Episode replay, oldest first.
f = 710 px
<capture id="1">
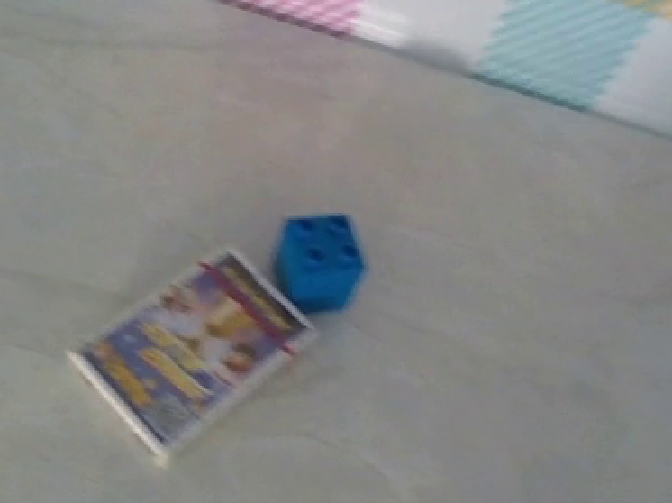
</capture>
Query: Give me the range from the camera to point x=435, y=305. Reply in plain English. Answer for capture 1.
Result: 0.365 metres, roughly.
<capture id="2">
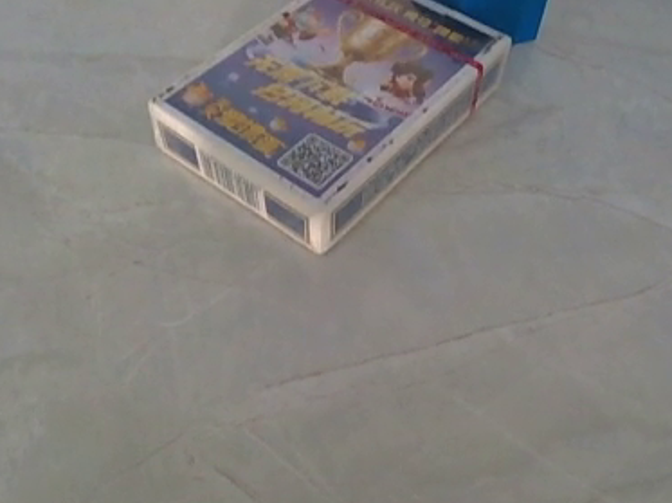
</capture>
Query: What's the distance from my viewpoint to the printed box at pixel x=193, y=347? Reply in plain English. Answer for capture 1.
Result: About 0.300 metres.
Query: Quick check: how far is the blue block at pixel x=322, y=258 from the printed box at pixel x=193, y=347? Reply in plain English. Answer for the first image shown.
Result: ~0.067 metres
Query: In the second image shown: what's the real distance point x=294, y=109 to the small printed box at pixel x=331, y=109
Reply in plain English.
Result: Roughly 0.009 metres in a straight line.
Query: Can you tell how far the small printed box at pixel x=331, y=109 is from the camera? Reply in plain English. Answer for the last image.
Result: 0.188 metres, roughly.
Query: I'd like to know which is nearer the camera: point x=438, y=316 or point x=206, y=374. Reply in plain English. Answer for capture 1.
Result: The nearer one is point x=206, y=374.
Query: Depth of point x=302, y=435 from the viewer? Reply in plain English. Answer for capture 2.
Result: Estimated at 0.152 metres.
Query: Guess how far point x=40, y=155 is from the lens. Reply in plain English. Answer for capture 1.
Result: 0.360 metres.
